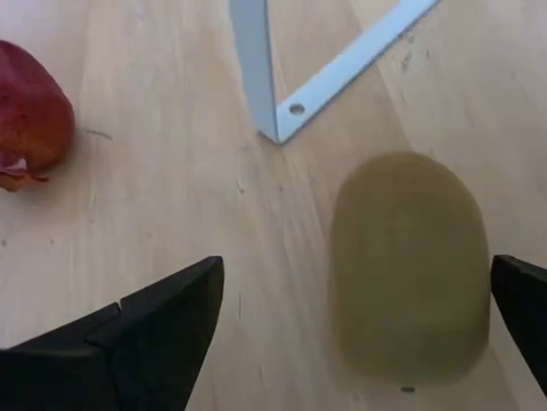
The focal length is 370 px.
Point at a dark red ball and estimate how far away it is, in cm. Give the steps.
Position in the image: (6, 114)
Endpoints: (15, 45), (15, 191)
Size in pixels = 191 − 45 = 146 px
Physical size ≈ 5.2 cm
Depth = focal length × physical size / size in pixels = 370 × 5.2 / 146 = 13.2 cm
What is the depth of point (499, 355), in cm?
12.3
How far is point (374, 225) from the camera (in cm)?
10.9
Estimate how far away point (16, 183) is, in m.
0.133
